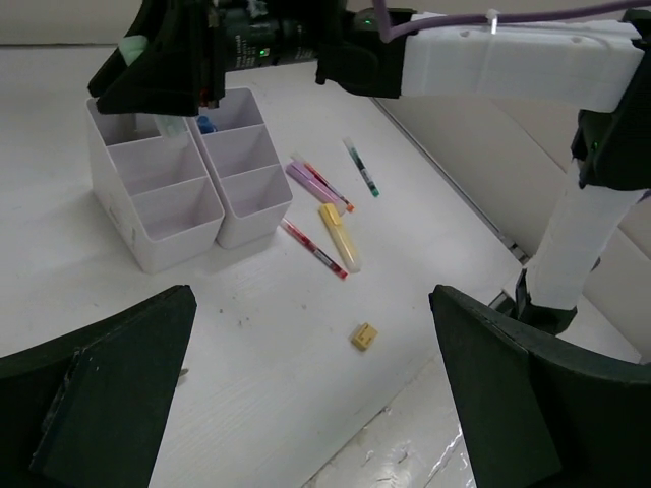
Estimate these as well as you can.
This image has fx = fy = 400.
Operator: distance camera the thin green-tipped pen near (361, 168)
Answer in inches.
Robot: Close to 29.0 inches.
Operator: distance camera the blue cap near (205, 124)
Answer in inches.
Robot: Close to 18.1 inches.
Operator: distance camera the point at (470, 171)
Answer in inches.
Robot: Close to 34.4 inches.
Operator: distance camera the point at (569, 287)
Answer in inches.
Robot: Close to 18.5 inches.
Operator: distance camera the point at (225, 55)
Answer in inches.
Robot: Close to 12.5 inches.
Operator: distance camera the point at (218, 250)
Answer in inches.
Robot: Close to 20.3 inches.
